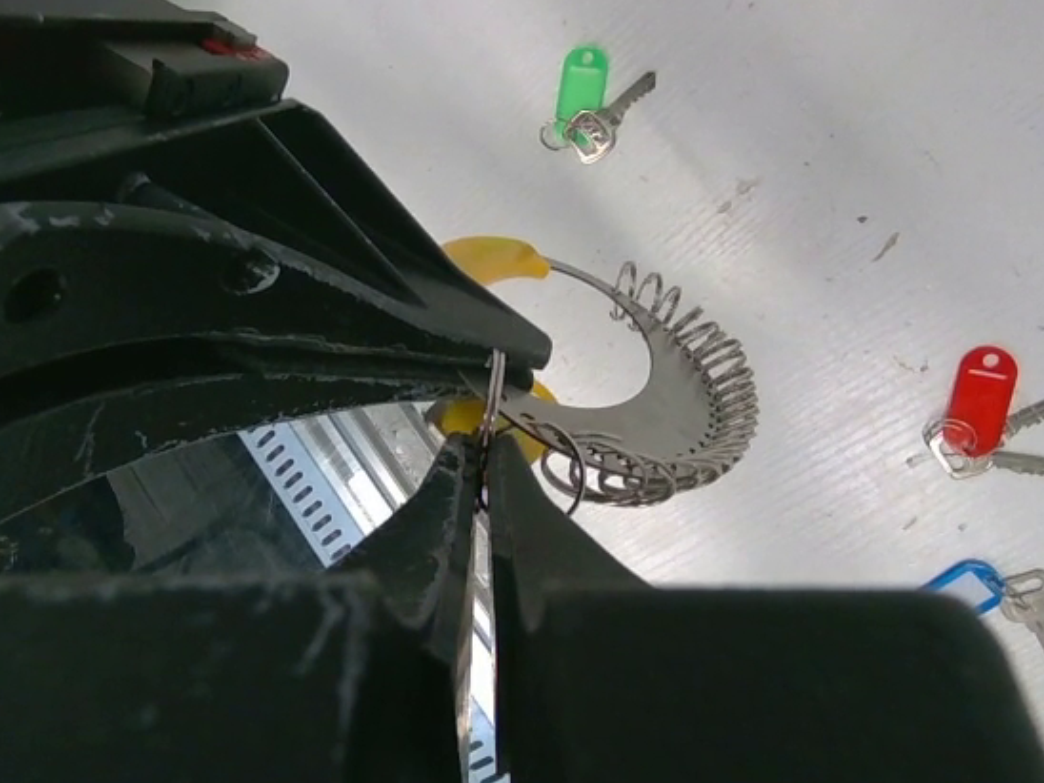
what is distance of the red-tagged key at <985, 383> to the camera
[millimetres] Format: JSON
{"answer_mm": 321}
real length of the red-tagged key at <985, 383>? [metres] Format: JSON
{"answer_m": 0.048}
